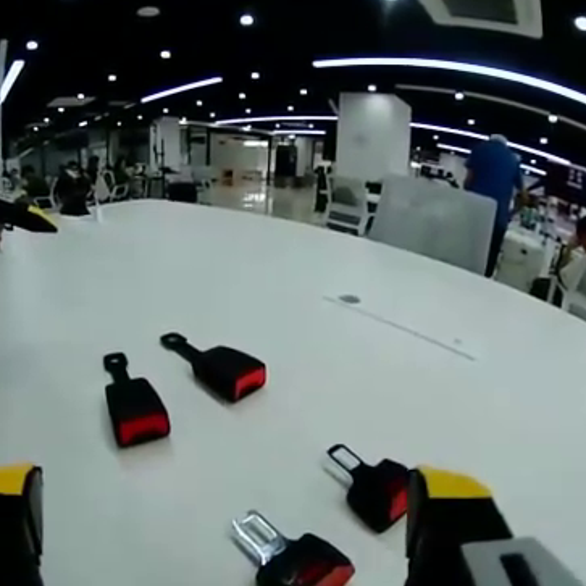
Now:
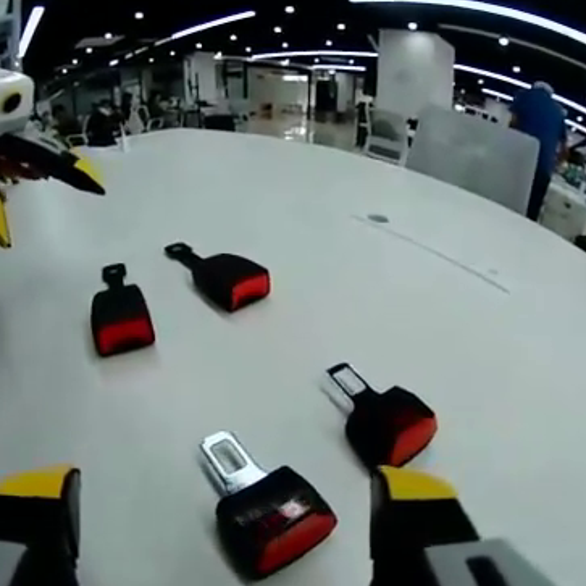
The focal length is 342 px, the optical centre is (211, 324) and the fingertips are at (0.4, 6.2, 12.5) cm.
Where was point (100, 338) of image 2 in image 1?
[121, 431]
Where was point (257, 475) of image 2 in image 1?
[285, 543]
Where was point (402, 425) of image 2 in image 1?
[396, 490]
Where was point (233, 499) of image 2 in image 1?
[269, 564]
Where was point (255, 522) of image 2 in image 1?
[293, 578]
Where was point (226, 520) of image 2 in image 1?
[266, 581]
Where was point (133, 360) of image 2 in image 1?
[150, 451]
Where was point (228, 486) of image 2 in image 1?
[262, 555]
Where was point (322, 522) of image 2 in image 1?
[344, 572]
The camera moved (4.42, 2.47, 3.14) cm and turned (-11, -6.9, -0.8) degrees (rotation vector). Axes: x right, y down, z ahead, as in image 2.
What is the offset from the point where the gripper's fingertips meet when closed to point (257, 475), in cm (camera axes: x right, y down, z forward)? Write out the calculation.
Match in image 1: (285, 543)
Lens distortion: too large to triangulate
Estimated depth ≈ 17.8 cm
Right of the camera ≈ 2.6 cm
Down from the camera ≈ 8.5 cm
From the fingertips = (right, down, depth) − fingertips = (2.6, 8.5, 17.8) − (0.4, 6.2, 12.5) = (2.2, 2.3, 5.3) cm
Would the fingertips close on that exact spot? no
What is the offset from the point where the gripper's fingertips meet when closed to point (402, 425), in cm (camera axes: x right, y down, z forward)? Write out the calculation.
Match in image 1: (396, 490)
Lens distortion: too large to triangulate
Estimated depth ≈ 17.0 cm
Right of the camera ≈ 11.1 cm
Down from the camera ≈ 5.9 cm
From the fingertips = (right, down, depth) − fingertips = (11.1, 5.9, 17.0) − (0.4, 6.2, 12.5) = (10.7, -0.3, 4.5) cm
Would the fingertips close on that exact spot? no
